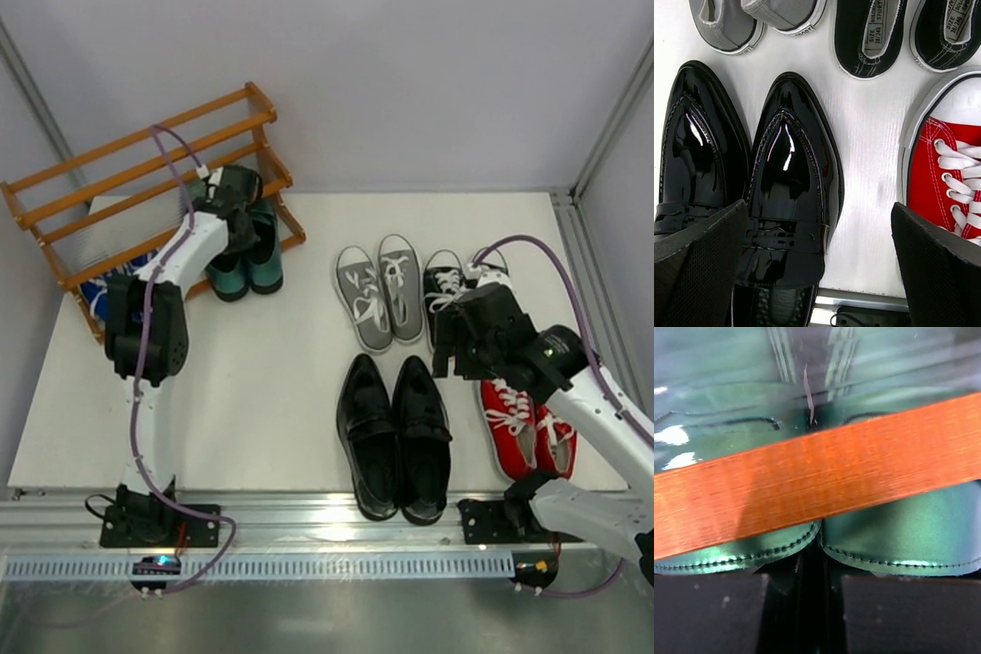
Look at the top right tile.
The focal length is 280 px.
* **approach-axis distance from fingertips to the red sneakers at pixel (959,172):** 3.2 inches
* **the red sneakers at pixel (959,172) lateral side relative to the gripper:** right
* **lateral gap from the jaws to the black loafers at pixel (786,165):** 1.2 inches left
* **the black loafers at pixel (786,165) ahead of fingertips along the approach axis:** 3.5 inches
